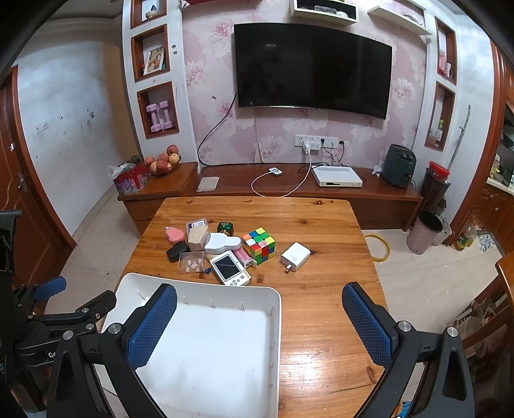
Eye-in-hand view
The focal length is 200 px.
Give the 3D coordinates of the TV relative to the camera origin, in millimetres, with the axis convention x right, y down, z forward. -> [335, -982, 914]
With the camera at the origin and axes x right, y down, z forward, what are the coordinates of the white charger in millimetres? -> [81, 61, 438]
